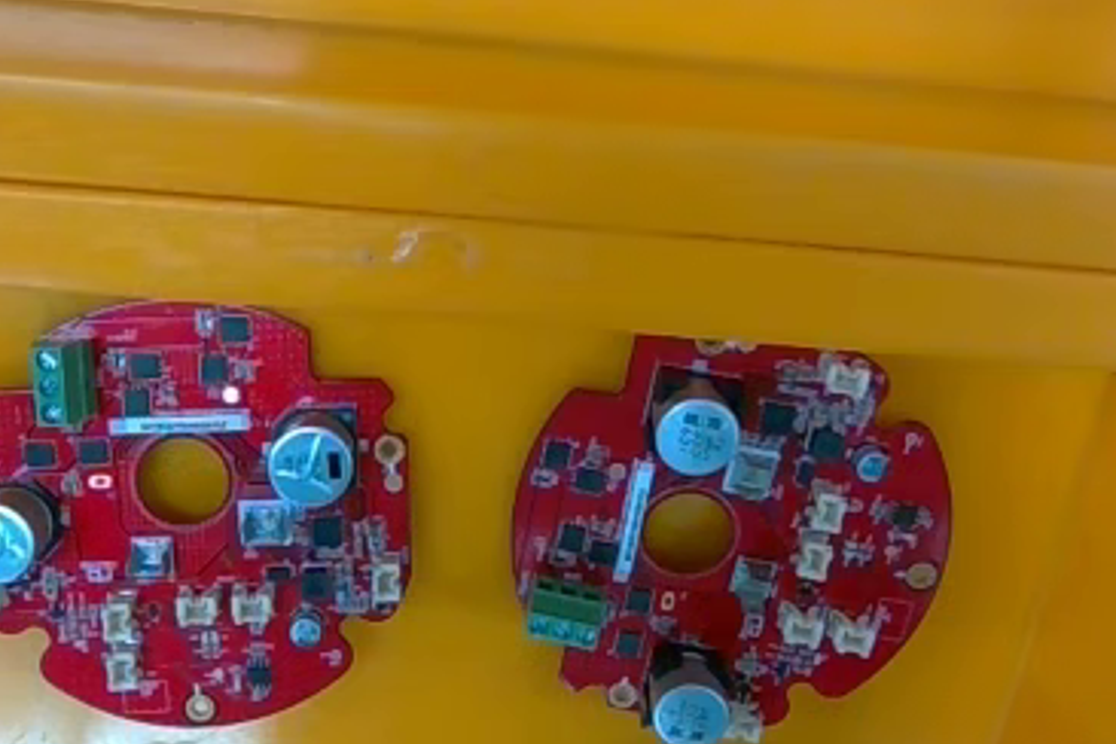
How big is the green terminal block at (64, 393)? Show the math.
Real size ≈ 1.7 cm
Edge pixels: (64, 343), (64, 428)
Size in the image = 428 - 343 = 85 px
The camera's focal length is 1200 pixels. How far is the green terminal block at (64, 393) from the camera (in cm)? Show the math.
Distance = focal length * real size / size in the image = 1200 * 1.7 / 85 = 24.0 cm
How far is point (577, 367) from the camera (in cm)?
24.7
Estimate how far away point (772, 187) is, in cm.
17.0
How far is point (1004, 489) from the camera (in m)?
0.26
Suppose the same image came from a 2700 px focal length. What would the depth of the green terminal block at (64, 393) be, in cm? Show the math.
Distance = focal length * real size / size in the image = 2700 * 1.7 / 85 = 54.0 cm
